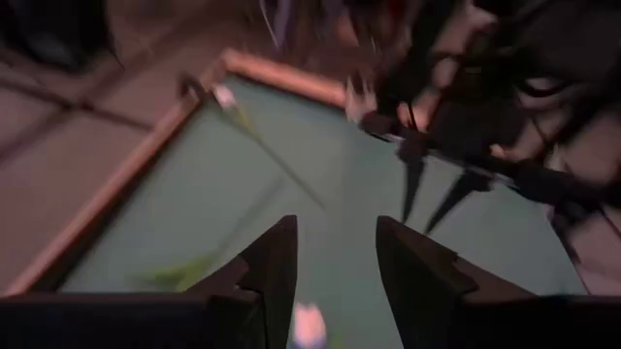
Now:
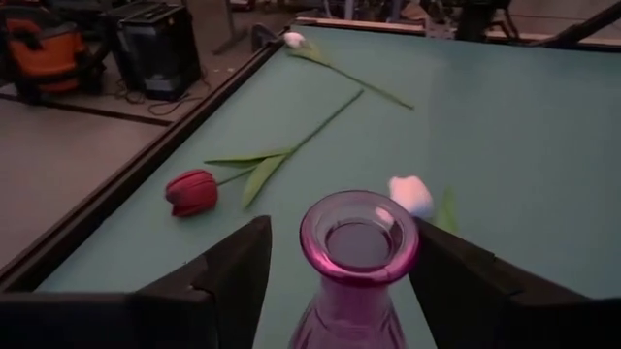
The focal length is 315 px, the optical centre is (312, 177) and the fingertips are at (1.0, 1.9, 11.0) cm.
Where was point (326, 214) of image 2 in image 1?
out of view
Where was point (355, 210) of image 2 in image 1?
out of view
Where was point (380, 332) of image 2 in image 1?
out of view
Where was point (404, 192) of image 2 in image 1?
[305, 326]
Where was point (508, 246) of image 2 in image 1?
out of view
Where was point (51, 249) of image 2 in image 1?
out of view
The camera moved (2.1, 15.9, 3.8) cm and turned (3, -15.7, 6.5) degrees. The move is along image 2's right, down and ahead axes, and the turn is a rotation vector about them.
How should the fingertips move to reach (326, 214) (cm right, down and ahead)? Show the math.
Match in image 1: out of view, so can't triangulate
Depth ≈ 9.7 cm
Right of the camera = (x - centre x) · depth / focal length = (326 - 312) · 9.7 / 315 = 0.4 cm
Down from the camera = (y - centre y) · depth / focal length = (214 - 177) · 9.7 / 315 = 1.1 cm
From the fingertips = (right, down, depth) - fingertips = (0.4, 1.1, 9.7) - (1.0, 1.9, 11.0) = (-0.6, -0.8, -1.3) cm
Between the fingers? maybe
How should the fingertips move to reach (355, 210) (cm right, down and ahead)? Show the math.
Match in image 1: out of view, so can't triangulate
Depth ≈ 9.8 cm
Right of the camera = (x - centre x) · depth / focal length = (355 - 312) · 9.8 / 315 = 1.3 cm
Down from the camera = (y - centre y) · depth / focal length = (210 - 177) · 9.8 / 315 = 1.0 cm
From the fingertips = (right, down, depth) - fingertips = (1.3, 1.0, 9.8) - (1.0, 1.9, 11.0) = (0.3, -0.9, -1.2) cm
Between the fingers? maybe
